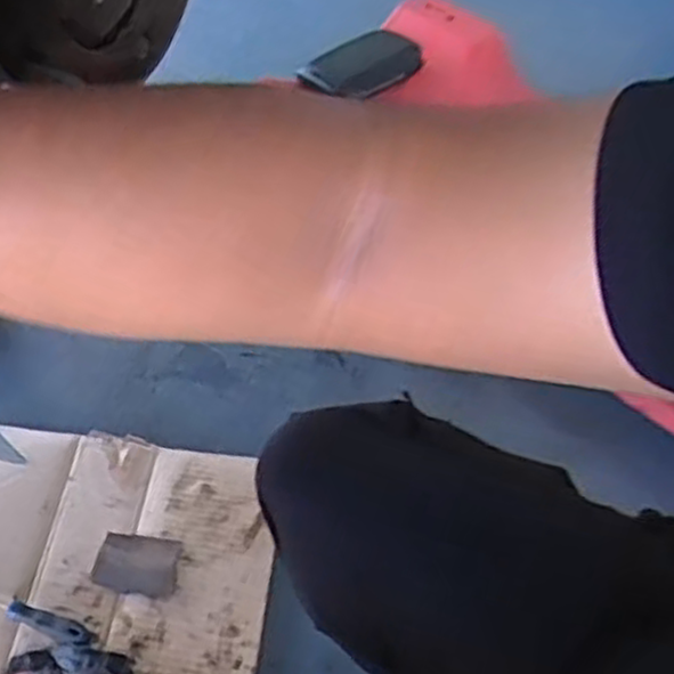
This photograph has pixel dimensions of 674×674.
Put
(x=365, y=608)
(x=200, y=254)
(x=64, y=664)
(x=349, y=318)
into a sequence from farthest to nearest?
1. (x=64, y=664)
2. (x=365, y=608)
3. (x=349, y=318)
4. (x=200, y=254)

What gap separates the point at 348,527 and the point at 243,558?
34.7cm

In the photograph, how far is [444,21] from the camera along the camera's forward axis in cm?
156.5

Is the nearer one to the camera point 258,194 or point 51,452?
point 258,194

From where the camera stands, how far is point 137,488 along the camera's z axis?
99.7cm

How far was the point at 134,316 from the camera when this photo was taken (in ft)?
0.916

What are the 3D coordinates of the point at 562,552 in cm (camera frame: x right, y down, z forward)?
(16.5, 16.1, 64.0)

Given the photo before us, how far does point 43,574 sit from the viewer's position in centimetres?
91.8

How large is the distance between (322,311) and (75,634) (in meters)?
0.709

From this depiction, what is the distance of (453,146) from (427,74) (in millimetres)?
1383

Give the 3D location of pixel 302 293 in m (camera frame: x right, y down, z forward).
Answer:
(-0.013, -0.015, 0.296)

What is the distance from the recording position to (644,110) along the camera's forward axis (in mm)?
277

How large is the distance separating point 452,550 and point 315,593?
0.358ft

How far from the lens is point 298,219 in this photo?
27.7 centimetres

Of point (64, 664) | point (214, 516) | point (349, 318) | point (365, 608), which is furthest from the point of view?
point (214, 516)

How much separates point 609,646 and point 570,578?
0.051 m

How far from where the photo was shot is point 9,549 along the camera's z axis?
3.045 feet

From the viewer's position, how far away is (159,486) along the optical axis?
100.1 cm

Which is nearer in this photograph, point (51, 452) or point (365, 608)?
point (365, 608)

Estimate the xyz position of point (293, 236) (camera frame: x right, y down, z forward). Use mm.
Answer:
(-15, -34, 279)

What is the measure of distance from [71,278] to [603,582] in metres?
0.507

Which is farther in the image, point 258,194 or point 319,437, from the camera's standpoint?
point 319,437

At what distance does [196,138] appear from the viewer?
0.258m
